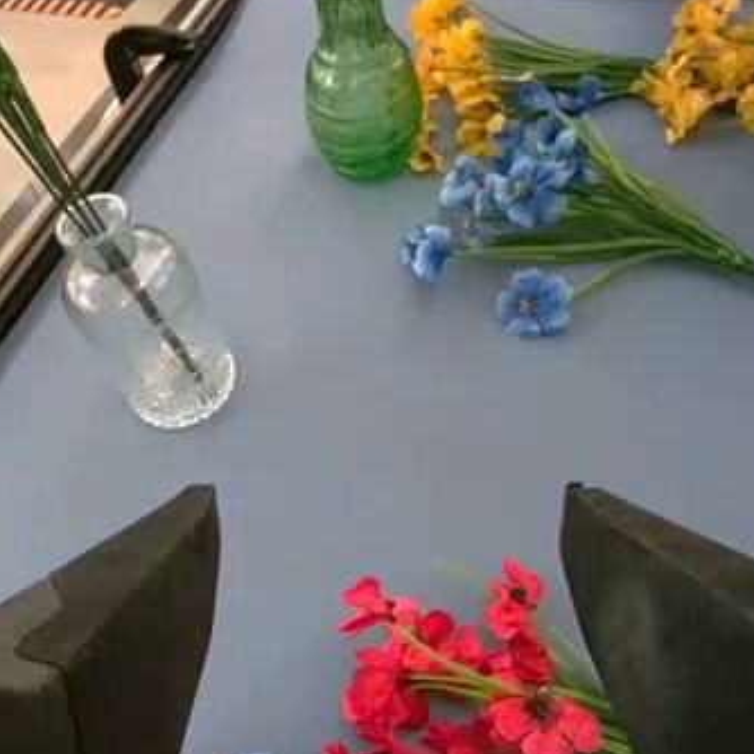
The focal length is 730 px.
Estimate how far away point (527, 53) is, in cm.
52.2
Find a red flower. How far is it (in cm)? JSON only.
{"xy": [518, 594], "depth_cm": 30.7}
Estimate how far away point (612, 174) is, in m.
0.411
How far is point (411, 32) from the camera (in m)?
0.578
